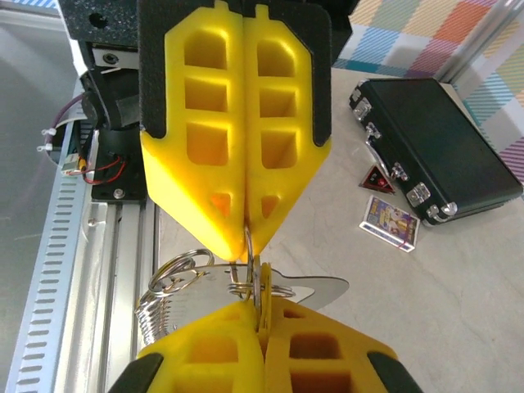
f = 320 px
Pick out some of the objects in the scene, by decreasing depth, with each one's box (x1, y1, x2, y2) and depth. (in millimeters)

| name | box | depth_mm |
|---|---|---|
| dark red triangular object | [359, 165, 395, 193] | 562 |
| black briefcase | [350, 79, 522, 225] | 529 |

